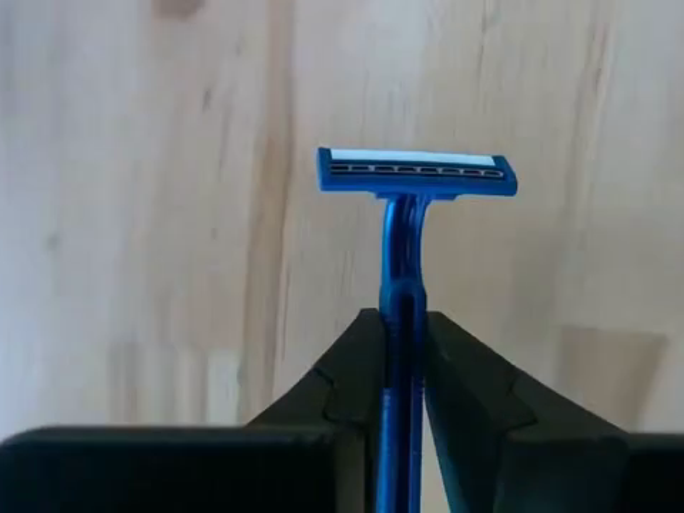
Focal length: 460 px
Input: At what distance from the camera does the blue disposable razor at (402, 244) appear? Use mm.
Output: Around 96 millimeters
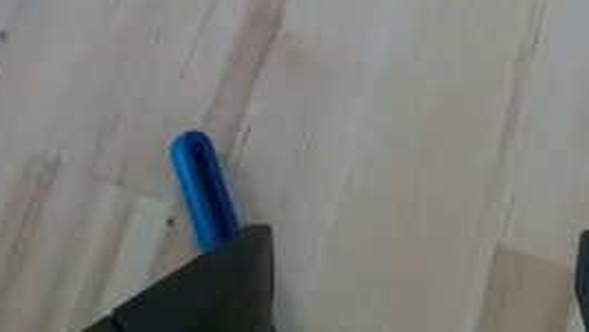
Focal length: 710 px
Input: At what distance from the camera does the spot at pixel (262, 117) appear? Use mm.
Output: Around 208 millimeters
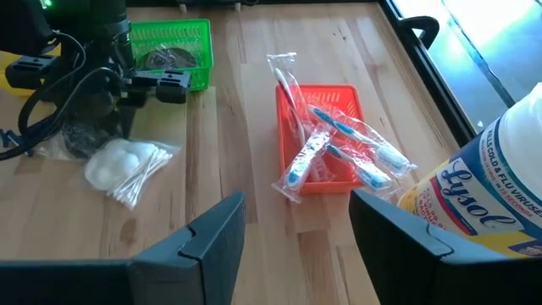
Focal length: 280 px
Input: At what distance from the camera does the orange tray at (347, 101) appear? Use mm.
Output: Around 391 millimeters
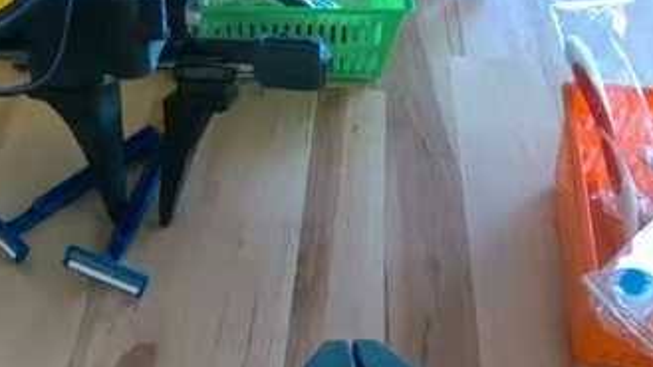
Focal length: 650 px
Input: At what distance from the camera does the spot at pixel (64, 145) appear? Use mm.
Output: Around 381 millimeters
